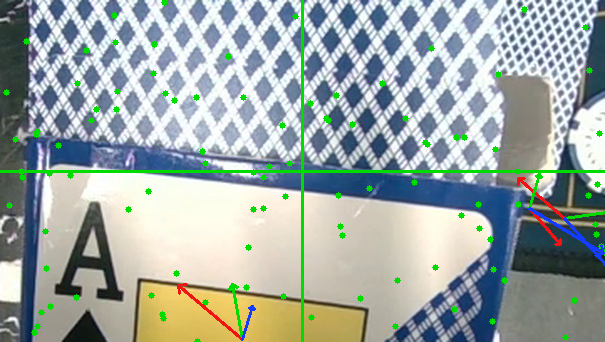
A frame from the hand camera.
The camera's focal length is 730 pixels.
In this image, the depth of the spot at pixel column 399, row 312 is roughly 94 mm.
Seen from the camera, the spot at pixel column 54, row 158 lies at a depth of 95 mm.
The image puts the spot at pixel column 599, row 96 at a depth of 275 mm.
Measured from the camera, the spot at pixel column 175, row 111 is 97 mm away.
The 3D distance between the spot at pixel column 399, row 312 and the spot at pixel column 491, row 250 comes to 14 mm.
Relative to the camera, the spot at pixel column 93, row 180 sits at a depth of 95 mm.
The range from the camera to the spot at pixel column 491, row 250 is 92 mm.
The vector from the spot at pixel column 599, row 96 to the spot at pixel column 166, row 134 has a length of 218 mm.
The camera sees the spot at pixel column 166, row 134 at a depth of 97 mm.
